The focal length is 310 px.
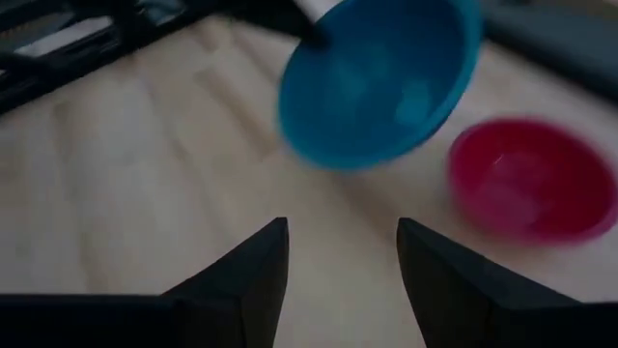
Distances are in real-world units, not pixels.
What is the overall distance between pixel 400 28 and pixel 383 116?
72 mm

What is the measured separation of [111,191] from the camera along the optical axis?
35.9 cm

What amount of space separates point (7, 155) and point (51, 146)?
0.212ft

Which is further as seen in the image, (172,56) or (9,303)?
(172,56)

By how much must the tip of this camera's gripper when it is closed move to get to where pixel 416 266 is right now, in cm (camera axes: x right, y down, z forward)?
(1.9, 0.7, -2.2)

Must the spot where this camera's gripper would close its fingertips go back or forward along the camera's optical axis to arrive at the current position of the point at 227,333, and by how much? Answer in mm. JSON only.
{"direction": "back", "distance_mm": 58}

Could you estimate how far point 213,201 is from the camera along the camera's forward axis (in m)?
0.33

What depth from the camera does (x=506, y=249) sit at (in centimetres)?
25.8

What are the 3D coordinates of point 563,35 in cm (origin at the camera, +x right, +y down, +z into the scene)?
(30.3, -16.8, 37.2)

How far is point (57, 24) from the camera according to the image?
611 millimetres

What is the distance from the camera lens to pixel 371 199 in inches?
11.94

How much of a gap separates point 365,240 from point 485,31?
324 mm

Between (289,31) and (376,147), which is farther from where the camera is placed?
(289,31)

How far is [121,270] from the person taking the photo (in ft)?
0.99

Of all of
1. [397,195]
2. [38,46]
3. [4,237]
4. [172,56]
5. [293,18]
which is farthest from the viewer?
[38,46]

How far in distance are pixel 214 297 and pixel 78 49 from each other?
0.64 metres

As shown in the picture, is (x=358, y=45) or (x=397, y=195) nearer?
(x=358, y=45)

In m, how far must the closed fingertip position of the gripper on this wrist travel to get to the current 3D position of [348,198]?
0.20

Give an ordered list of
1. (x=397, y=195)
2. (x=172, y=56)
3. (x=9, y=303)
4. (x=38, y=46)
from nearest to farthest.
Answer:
(x=9, y=303), (x=397, y=195), (x=172, y=56), (x=38, y=46)

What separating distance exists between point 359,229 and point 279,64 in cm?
27.2

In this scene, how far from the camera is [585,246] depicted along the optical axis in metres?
0.25

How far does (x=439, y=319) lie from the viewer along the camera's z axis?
3.00 inches

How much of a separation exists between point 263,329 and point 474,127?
263 mm

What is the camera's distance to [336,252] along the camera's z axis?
279 millimetres

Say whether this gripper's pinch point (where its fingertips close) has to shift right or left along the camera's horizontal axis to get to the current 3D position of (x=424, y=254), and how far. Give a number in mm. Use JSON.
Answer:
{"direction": "right", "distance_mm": 20}

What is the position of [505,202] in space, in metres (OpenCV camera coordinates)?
(0.167, 0.023, 0.266)

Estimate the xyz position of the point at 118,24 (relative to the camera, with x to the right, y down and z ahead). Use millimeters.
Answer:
(-303, -237, 487)
